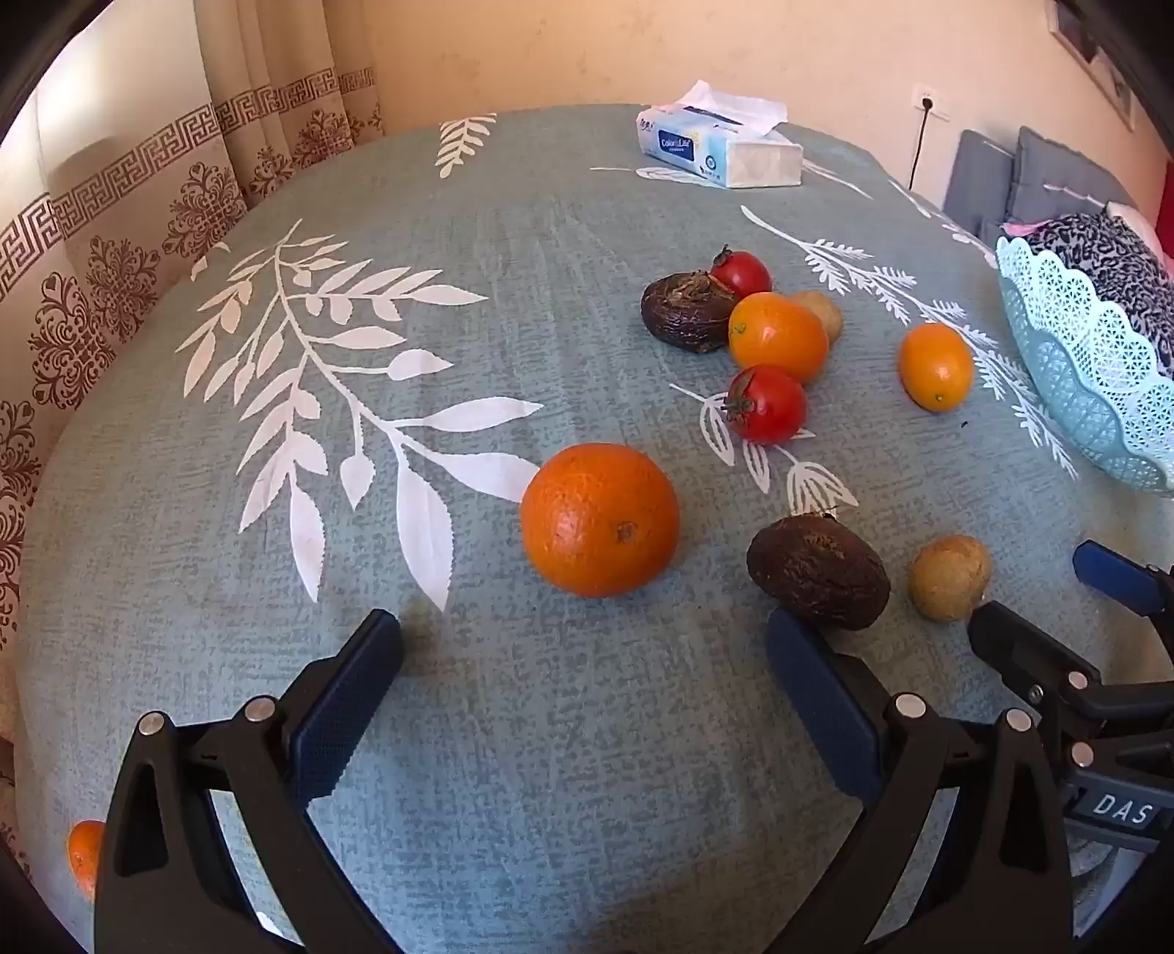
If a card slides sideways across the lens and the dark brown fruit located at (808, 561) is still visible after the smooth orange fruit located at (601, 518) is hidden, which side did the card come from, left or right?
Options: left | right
left
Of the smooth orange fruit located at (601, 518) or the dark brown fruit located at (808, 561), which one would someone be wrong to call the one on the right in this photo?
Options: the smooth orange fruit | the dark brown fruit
the smooth orange fruit
